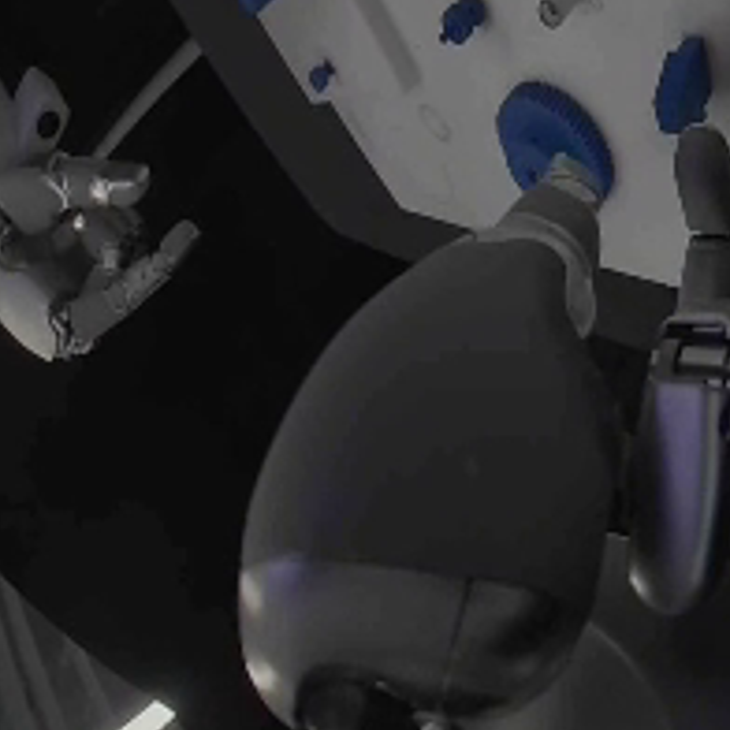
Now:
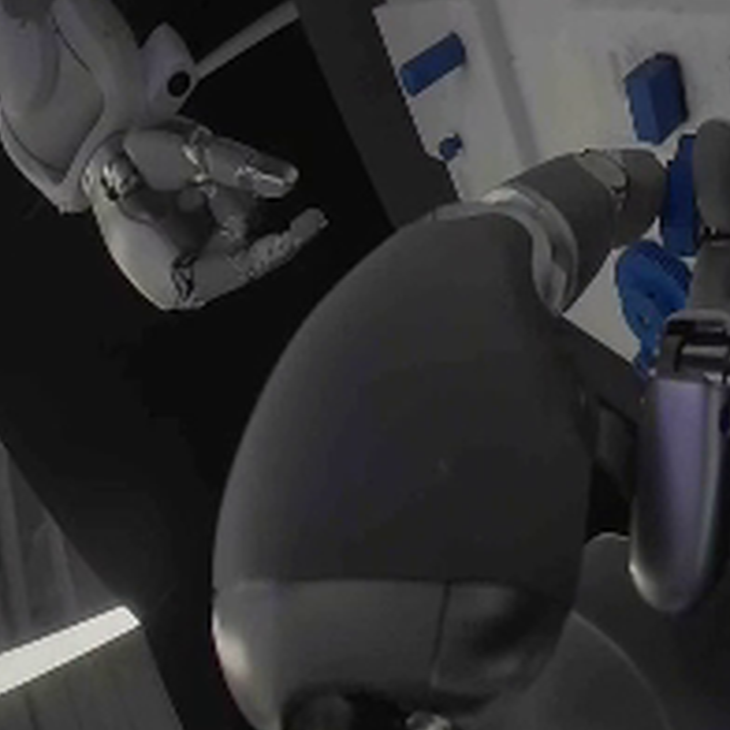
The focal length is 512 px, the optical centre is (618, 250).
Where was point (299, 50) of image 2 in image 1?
[210, 84]
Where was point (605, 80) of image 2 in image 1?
out of view
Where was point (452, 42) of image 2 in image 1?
out of view
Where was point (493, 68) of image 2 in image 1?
out of view
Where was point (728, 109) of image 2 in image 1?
out of view
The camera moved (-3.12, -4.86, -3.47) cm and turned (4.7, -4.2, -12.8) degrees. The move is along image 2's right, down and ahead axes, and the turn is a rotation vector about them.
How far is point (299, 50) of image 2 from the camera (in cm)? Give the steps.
Match in image 1: (210, 84)
Lens distortion: too large to triangulate
Depth ≈ 147.5 cm
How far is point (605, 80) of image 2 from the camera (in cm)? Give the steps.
Match in image 1: out of view, so can't triangulate
Depth ≈ 22.2 cm
